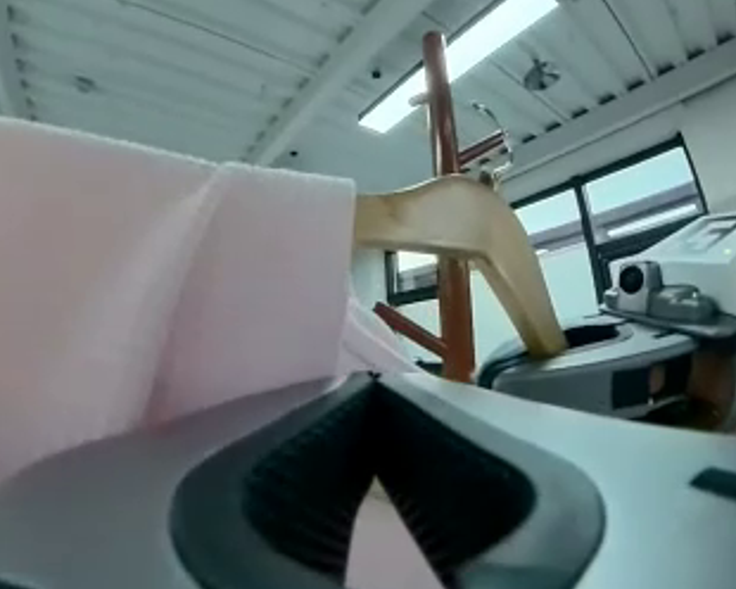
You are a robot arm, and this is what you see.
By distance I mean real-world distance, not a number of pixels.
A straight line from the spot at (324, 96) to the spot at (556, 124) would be 2.00 m long.
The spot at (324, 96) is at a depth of 1.89 m.
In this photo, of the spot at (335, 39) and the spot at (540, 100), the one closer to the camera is the spot at (335, 39).
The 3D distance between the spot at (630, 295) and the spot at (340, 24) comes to 1.99 m.
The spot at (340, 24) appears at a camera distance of 1.55 m.
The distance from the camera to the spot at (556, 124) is 2.56 m.
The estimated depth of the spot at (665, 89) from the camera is 1.84 m.
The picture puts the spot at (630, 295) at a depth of 0.20 m.
